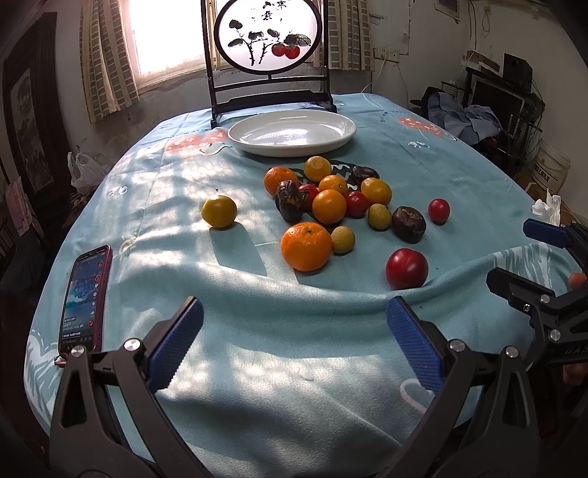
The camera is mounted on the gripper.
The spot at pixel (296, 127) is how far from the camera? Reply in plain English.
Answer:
The camera sees the spot at pixel (296, 127) at a depth of 47.3cm.
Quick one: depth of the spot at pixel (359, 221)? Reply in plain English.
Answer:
The estimated depth of the spot at pixel (359, 221) from the camera is 25.5cm.
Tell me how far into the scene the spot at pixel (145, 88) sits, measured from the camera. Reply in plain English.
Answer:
The camera sees the spot at pixel (145, 88) at a depth of 87.2cm.
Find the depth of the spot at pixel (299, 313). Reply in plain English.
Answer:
The spot at pixel (299, 313) is at a depth of 17.0cm.
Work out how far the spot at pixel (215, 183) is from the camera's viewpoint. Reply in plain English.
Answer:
The range from the camera to the spot at pixel (215, 183) is 32.6cm.
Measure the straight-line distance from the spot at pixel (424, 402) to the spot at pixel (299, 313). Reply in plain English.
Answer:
Measured point to point, the spot at pixel (424, 402) and the spot at pixel (299, 313) are 12.0cm apart.
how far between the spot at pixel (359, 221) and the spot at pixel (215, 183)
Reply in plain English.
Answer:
Taking depth into account, the spot at pixel (359, 221) and the spot at pixel (215, 183) are 21.8cm apart.
